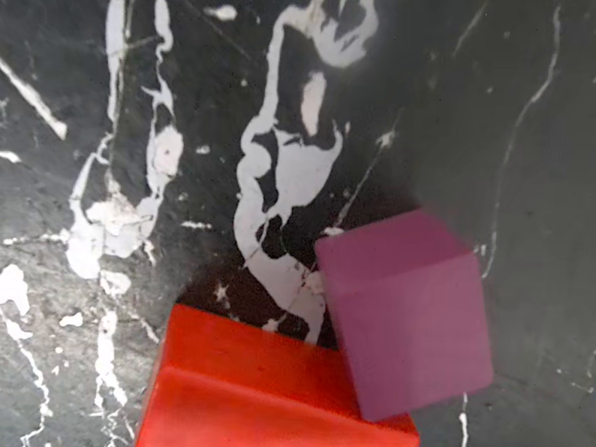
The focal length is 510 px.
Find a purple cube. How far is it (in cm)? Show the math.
Location: (404, 312)
Edge pixels: (337, 333), (482, 290)
Apparent span = √((482 - 337)² + (333 - 290)²) = 151 px
Real span ≈ 3.0 cm
Distance = focal length · real span / apparent span = 510 · 3.0 / 151 = 10.1 cm
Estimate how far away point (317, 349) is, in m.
0.129
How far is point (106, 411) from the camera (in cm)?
13.6
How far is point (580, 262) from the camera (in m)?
0.134
